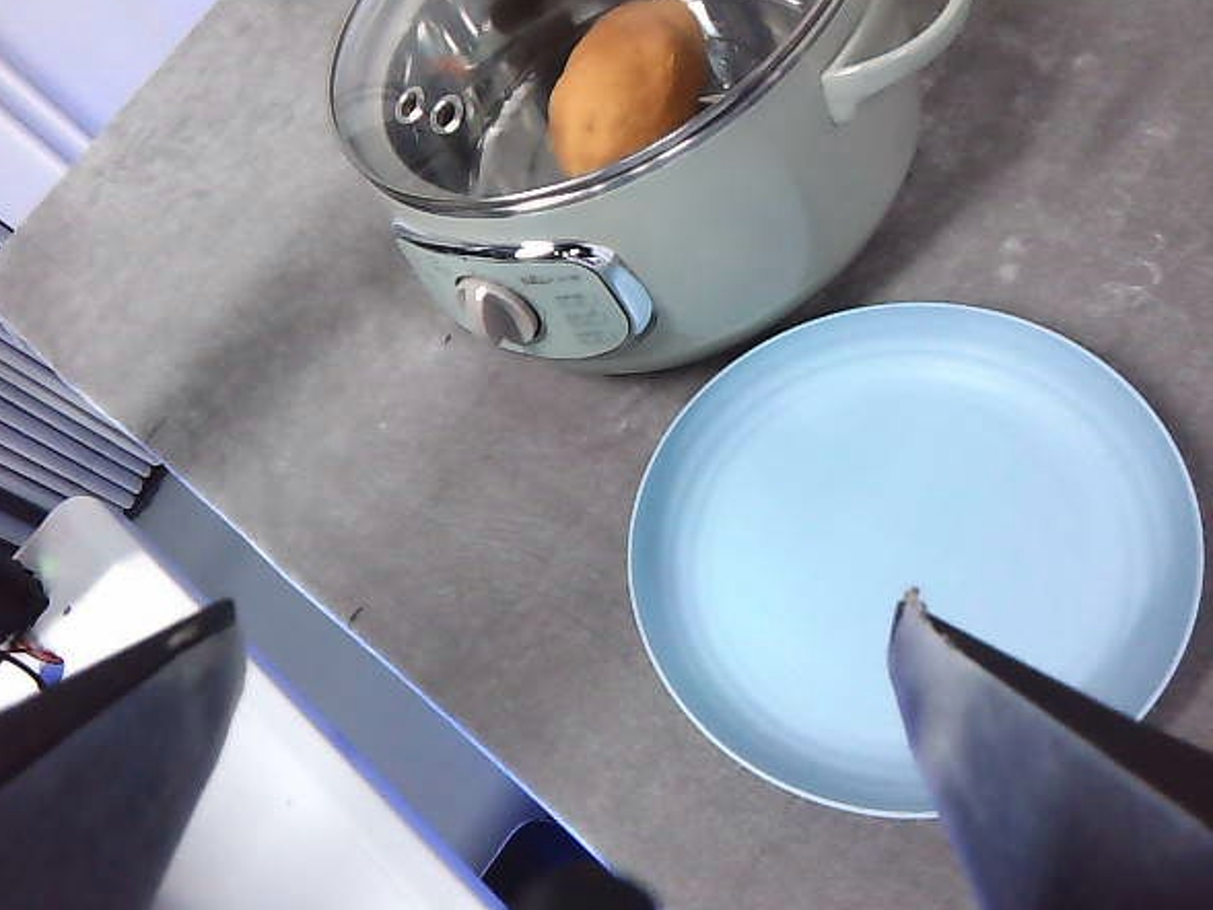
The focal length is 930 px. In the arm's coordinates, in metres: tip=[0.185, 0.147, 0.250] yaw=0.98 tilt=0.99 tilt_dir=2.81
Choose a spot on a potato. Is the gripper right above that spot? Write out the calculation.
Potato: pixel (627, 83)
Spot straight below the gripper: (813, 875)
Offset right in the picture ≈ -0.024 m
Offset up in the picture ≈ 0.297 m
Picture right, in the arm's axes = (cos(yaw), sin(yaw)) = (cos(0.98), sin(0.98)) = (0.557, 0.830)
Picture up, in the arm's axes = (-sin(yaw), cos(yaw)) = (-0.830, 0.557)
Move = offset right × picture right + offset up × picture up = -0.024 × (0.557, 0.830) + 0.297 × (-0.830, 0.557) = (-0.260, 0.146) m
Target = tip + move = (0.185, 0.147) + (-0.260, 0.146) = (-0.075, 0.293) m
Length of the move = √((-0.260)² + 0.146²) = 0.298 m
Lined up (within 0.02 m)? 0.298 ≥ 0.02, so no
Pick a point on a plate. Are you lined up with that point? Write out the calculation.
Plate: pixel (925, 552)
Spot straight below the gripper: (813, 875)
Offset right in the picture ≈ 0.057 m
Offset up in the picture ≈ 0.108 m
Picture right, in the arm's axes = (cos(yaw), sin(yaw)) = (cos(0.98), sin(0.98)) = (0.557, 0.830)
Picture up, in the arm's axes = (-sin(yaw), cos(yaw)) = (-0.830, 0.557)
Move = offset right × picture right + offset up × picture up = 0.057 × (0.557, 0.830) + 0.108 × (-0.830, 0.557) = (-0.058, 0.107) m
Target = tip + move = (0.185, 0.147) + (-0.058, 0.107) = (0.127, 0.254) m
Length of the move = √((-0.058)² + 0.107²) = 0.122 m
Lined up (within 0.02 m)? 0.122 ≥ 0.02, so no
